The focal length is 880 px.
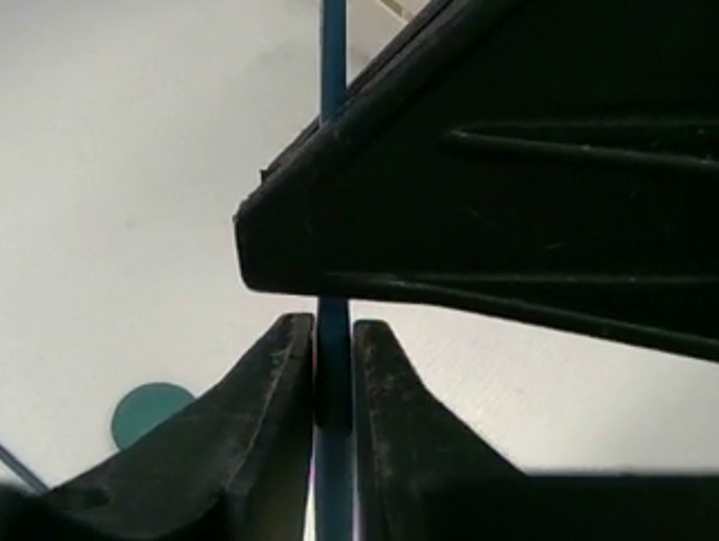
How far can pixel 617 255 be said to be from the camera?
0.109 meters

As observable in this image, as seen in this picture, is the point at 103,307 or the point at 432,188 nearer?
the point at 432,188

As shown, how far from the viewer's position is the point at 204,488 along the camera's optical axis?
7.9 centimetres

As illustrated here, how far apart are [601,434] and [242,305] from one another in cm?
20.1

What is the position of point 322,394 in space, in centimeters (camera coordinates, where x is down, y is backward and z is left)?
(1.9, -13.6, 0.6)

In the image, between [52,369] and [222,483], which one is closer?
[222,483]

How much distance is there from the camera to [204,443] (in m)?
0.091

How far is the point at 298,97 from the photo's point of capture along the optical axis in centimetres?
52.4

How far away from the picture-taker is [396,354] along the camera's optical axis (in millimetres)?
124

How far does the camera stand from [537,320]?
0.113m

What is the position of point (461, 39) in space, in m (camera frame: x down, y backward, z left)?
(-0.027, -0.099, -0.012)

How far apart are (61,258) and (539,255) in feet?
1.245

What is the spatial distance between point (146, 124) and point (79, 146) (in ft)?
0.130

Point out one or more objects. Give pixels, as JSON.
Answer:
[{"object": "thin blue strip", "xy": [333, 23]}]

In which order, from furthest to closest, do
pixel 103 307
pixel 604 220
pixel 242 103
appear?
pixel 242 103 → pixel 103 307 → pixel 604 220

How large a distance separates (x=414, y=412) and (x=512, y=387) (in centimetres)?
37.6

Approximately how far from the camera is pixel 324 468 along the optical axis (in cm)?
14.4

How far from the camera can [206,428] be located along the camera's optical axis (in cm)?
9.6
